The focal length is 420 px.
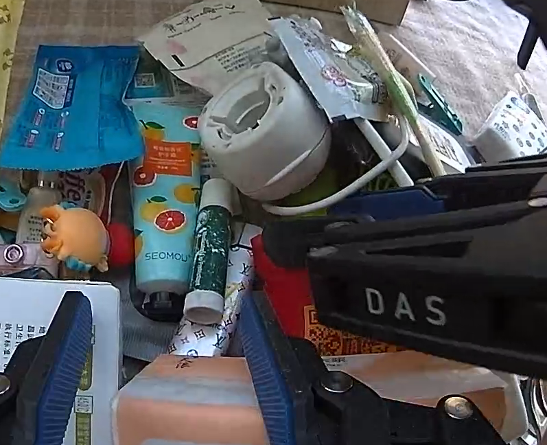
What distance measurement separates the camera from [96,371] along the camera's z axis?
12.3cm

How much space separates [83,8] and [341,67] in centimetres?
20.5

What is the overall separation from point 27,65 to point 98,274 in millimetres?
160

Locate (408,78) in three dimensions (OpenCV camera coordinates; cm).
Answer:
(10.8, -10.6, 30.0)

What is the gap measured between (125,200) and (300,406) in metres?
0.158

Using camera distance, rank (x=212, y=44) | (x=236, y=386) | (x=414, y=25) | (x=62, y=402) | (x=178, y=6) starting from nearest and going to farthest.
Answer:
(x=62, y=402), (x=236, y=386), (x=212, y=44), (x=178, y=6), (x=414, y=25)

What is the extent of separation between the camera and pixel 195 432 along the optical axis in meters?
0.105

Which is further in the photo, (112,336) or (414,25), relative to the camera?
(414,25)

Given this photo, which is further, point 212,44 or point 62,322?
point 212,44

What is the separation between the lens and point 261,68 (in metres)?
0.201

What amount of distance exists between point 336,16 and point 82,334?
0.325 m

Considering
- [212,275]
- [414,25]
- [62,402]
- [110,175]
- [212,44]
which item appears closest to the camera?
[62,402]

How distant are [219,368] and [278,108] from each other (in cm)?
11.7

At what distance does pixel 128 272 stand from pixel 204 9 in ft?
0.596

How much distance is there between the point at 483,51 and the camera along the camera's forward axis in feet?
1.272

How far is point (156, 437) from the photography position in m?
0.106

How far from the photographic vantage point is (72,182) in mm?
190

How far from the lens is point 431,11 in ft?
1.278

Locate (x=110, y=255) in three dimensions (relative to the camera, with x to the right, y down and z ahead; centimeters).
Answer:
(-7.6, 1.6, 18.7)

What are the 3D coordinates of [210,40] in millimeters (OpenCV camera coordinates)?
(-36, -114, 245)

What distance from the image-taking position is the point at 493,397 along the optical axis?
0.403 ft

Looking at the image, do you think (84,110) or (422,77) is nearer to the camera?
(84,110)

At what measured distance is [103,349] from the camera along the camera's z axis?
12.6 centimetres
